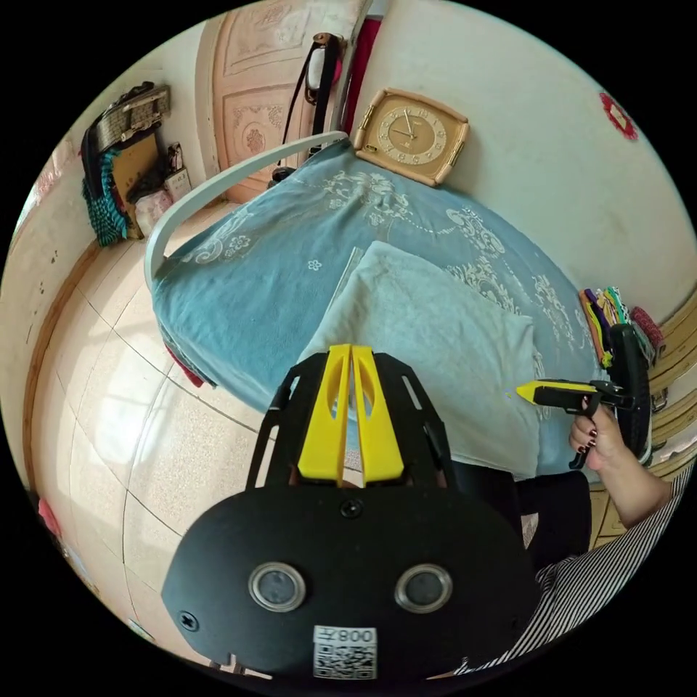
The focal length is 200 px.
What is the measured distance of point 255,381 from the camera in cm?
36.5

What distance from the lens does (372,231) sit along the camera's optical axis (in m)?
0.560

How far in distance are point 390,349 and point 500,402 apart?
0.953 feet

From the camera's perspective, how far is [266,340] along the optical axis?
36.9 cm

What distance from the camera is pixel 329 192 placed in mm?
607

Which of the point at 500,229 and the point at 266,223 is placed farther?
the point at 500,229

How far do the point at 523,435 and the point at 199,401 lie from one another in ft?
4.722

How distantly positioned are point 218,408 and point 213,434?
0.151 meters

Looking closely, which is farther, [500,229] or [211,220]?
[211,220]

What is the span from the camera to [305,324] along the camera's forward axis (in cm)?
39.5

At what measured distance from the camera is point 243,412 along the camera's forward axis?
101.1 cm

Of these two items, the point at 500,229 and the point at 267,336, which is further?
the point at 500,229

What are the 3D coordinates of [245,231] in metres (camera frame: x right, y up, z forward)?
(-0.296, 0.331, 0.455)

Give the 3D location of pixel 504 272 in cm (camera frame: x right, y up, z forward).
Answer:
(61.6, 32.6, 65.6)

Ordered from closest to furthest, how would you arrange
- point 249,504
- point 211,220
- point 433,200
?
point 249,504 → point 433,200 → point 211,220

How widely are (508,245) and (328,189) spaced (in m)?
0.901

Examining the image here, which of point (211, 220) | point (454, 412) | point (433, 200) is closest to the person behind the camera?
point (454, 412)

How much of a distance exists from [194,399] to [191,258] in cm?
93.5

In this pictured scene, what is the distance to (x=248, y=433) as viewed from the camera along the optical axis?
977mm

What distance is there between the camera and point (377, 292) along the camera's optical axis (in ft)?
1.272

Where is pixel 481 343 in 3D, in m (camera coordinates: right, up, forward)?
(0.292, 0.023, 0.412)

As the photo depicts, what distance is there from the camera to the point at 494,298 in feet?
1.866

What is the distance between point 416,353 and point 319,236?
1.326 feet
